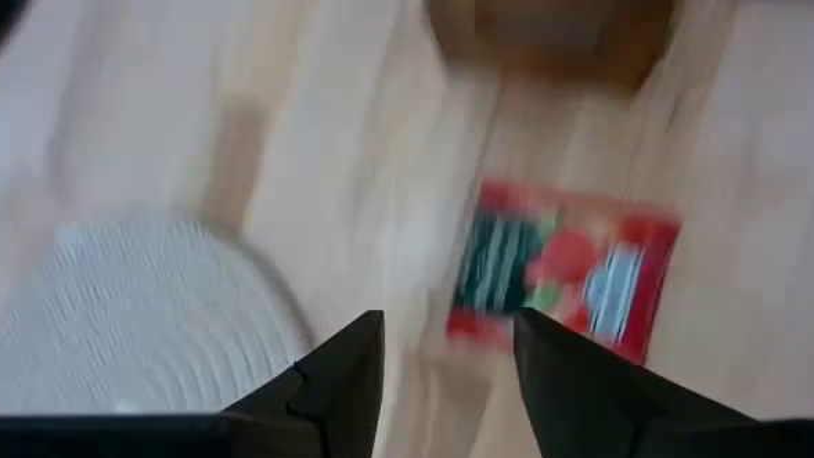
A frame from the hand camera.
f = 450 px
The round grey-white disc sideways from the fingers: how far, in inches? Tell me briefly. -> Best guess: 5.3 in to the left.
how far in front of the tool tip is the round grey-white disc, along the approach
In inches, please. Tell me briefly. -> 3.6 in forward.
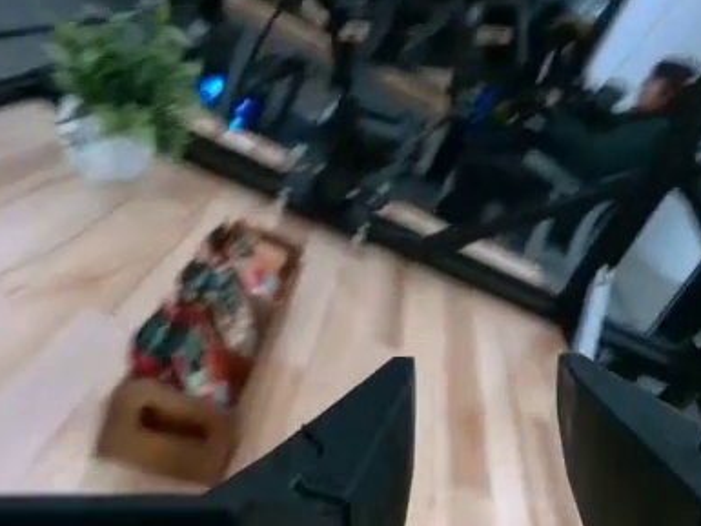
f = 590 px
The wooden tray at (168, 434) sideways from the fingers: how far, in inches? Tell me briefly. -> Best guess: 6.7 in to the left.
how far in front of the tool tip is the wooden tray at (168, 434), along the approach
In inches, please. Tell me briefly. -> 8.0 in forward.
